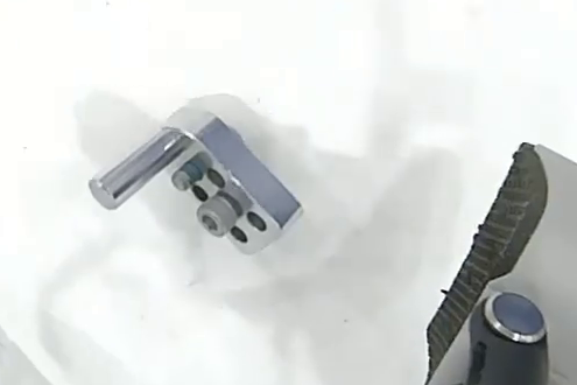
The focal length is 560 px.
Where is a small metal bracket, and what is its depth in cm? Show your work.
Pixel: (246, 205)
Opposite edges: (144, 141), (245, 253)
Span in the image = √((245 - 144)² + (253 - 141)²) = 151 px
True span ≈ 4.1 cm
Distance = focal length · true span / span in the image = 560 · 4.1 / 151 = 15.2 cm
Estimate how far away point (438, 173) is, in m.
0.146
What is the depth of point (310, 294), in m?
0.163
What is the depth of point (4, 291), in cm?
19.5
